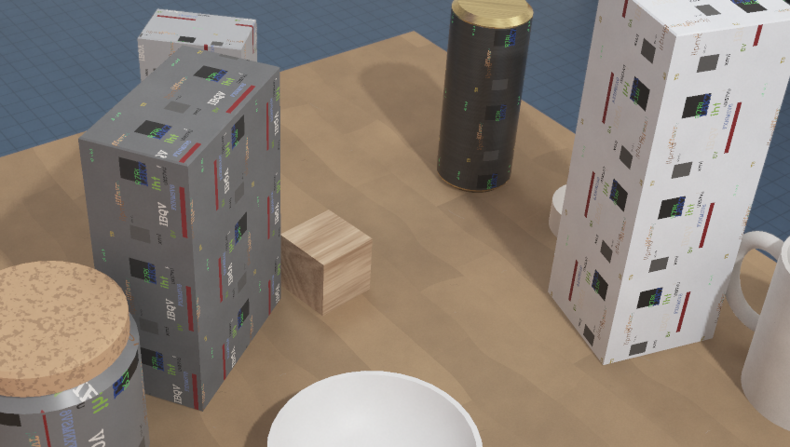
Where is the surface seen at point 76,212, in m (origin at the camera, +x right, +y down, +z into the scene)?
(-0.210, -0.007, 0.760)

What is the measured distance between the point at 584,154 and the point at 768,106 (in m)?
0.103

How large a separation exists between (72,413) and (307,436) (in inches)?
5.13

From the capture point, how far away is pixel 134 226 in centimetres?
56.1

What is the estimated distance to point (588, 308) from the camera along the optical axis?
67.4 cm

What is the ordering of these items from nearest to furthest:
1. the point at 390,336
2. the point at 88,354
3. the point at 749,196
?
the point at 88,354 < the point at 749,196 < the point at 390,336

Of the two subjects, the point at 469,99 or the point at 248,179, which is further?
the point at 469,99

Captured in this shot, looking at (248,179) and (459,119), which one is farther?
(459,119)

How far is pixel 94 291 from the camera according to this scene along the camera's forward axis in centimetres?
54.5

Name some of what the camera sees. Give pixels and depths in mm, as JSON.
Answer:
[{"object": "mug", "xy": [769, 330], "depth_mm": 623}, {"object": "can", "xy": [483, 92], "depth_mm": 752}]

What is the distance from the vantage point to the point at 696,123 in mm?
582

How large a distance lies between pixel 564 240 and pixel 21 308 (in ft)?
1.036

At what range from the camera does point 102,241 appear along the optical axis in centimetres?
57.5

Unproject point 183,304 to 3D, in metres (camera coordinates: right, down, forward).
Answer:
(-0.106, 0.041, 0.580)

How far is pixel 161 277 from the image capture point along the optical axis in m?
0.574

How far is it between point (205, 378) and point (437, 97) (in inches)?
14.65

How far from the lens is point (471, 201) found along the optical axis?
2.611 ft

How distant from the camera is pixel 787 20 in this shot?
1.850 ft
